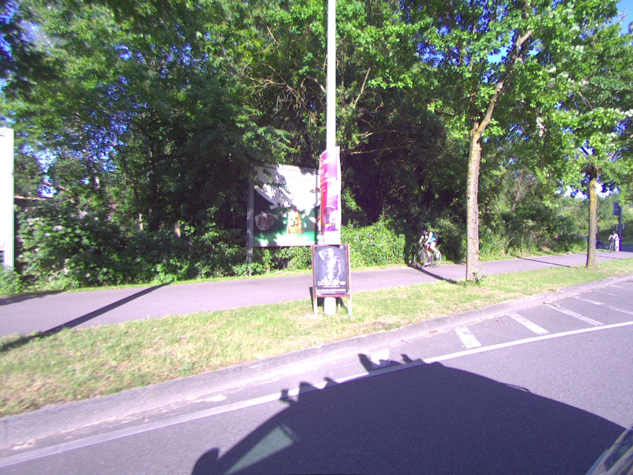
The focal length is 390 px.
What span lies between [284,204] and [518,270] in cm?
899

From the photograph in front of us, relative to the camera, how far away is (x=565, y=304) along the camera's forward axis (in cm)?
839

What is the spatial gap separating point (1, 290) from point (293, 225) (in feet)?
27.8

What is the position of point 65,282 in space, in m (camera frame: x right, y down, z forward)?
(-6.09, 1.06, 9.66)

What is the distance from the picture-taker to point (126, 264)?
1092 cm

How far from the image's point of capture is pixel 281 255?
14370 millimetres

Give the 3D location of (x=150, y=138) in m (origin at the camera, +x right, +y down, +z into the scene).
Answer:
(-5.48, -3.15, 13.06)

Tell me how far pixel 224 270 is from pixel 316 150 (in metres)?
5.07

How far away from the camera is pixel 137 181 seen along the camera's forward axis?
1759 cm

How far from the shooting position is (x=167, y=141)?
12944 millimetres

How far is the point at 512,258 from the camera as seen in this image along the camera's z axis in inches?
789

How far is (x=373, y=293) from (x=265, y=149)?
583cm

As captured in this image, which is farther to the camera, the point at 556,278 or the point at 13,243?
the point at 556,278

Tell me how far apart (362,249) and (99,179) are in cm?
1233

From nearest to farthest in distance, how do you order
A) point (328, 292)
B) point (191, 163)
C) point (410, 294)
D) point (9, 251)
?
point (328, 292)
point (410, 294)
point (9, 251)
point (191, 163)

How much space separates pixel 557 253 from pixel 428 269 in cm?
1530

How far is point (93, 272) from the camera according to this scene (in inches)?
383

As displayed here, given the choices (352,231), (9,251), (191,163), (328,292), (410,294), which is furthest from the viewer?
(352,231)

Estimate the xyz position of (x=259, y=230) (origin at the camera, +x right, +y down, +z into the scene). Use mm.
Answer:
(-1975, -243, 13620)

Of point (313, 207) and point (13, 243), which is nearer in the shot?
point (13, 243)

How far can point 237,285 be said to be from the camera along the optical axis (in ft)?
31.0

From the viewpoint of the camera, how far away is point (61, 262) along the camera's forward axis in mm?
9723

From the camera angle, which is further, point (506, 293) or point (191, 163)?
point (191, 163)
